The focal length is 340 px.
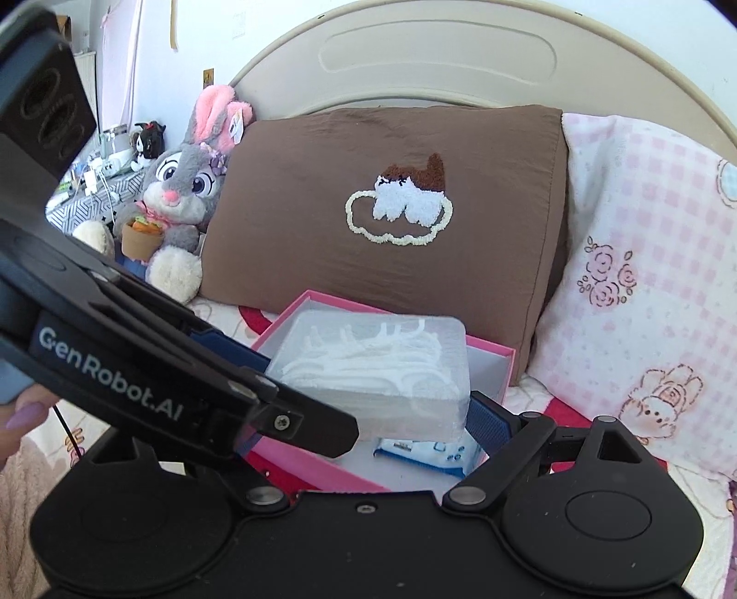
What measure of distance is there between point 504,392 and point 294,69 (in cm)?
66.5

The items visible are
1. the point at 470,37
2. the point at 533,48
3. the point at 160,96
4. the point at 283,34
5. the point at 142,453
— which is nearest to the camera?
the point at 142,453

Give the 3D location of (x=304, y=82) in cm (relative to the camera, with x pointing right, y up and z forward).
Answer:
(-11.5, 45.5, 54.0)

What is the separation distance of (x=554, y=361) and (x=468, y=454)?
0.540 ft

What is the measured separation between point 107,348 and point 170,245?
675 millimetres

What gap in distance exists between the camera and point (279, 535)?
0.047m

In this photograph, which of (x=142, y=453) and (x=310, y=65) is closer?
(x=142, y=453)

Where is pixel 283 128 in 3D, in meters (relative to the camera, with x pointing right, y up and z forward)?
(-0.153, 0.356, 0.559)

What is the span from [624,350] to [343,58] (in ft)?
2.024

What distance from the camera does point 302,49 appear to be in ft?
1.644

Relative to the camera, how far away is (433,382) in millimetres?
130

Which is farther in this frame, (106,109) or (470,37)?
(106,109)

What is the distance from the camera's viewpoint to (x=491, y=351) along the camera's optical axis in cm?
37.9

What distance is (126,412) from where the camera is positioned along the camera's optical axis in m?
0.053

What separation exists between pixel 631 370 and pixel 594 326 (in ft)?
0.256

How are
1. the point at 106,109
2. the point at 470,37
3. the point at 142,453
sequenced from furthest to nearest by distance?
the point at 106,109, the point at 470,37, the point at 142,453

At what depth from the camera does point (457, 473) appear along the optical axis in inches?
14.15

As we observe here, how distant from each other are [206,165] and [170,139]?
80.0 cm

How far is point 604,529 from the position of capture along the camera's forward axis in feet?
0.125

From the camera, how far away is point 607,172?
27.7 centimetres

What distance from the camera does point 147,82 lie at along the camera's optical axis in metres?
1.082

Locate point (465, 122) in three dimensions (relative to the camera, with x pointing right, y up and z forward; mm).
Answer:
(124, 241, 359)

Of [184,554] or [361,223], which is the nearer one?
[184,554]
